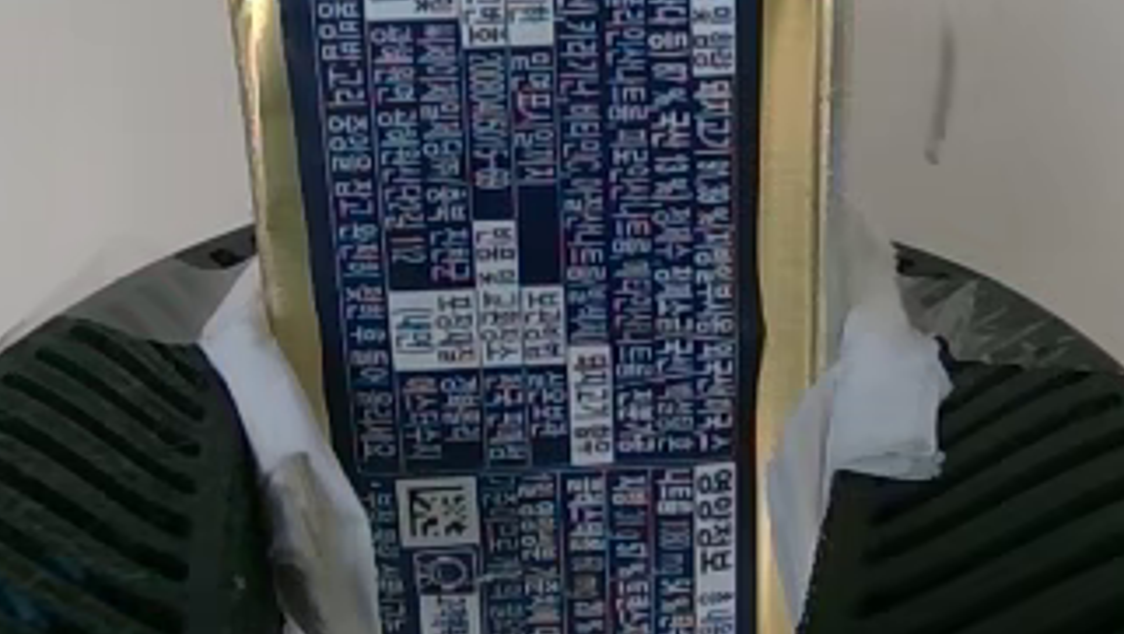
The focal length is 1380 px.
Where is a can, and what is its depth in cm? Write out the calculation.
Position in the image: (544, 40)
Opposite edges: (266, 303), (824, 255)
Size in pixels = √((824 − 266)² + (303 − 255)²) = 560 px
Physical size ≈ 4.3 cm
Distance = focal length × physical size ÷ size in pixels = 1380 × 4.3 ÷ 560 = 10.6 cm
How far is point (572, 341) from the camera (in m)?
0.107
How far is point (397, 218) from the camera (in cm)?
10.3
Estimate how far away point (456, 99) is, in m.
0.101
